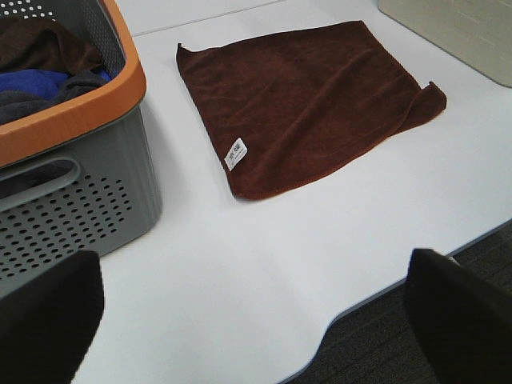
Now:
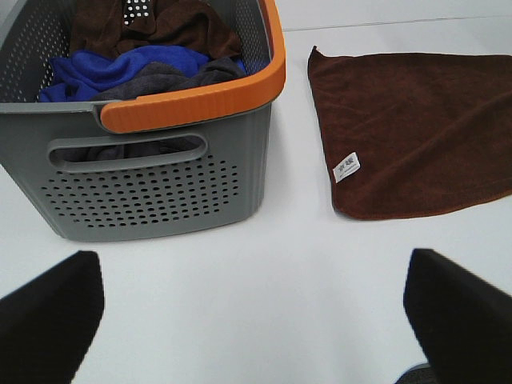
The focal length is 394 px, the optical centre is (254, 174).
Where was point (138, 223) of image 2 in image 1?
[27, 268]
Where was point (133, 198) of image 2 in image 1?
[13, 244]
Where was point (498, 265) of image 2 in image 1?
[383, 206]
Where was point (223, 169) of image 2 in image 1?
[107, 186]
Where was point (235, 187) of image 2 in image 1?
[126, 201]
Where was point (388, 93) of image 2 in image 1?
[259, 75]
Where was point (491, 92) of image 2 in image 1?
[346, 56]
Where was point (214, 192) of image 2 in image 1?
[105, 212]
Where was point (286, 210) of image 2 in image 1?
[187, 210]
